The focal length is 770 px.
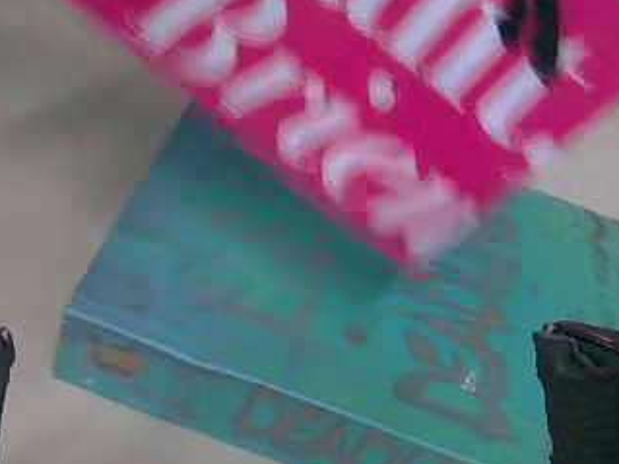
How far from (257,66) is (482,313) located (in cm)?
13.5

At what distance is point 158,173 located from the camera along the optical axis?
0.27 meters

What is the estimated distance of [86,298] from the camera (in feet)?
0.71

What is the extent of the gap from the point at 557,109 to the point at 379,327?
9.5cm

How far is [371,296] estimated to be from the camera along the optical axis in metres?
0.26

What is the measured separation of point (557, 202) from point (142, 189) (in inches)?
7.82

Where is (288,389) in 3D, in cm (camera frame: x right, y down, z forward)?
(-0.7, 4.5, 22.0)

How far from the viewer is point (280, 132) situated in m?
0.20

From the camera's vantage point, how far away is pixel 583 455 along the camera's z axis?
0.09 m

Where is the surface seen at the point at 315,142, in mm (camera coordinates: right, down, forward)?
(1, -23, 199)

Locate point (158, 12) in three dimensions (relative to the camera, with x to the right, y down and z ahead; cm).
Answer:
(-3.7, -5.3, 18.5)

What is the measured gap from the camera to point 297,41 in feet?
0.62

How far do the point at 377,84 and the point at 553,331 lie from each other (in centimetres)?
10.1

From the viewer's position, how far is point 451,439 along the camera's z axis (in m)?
0.23

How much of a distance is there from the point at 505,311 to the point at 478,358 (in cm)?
3.3

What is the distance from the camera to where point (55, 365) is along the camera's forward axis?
226mm

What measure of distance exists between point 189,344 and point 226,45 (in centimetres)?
8.6

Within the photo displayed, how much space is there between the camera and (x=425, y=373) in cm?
24.5
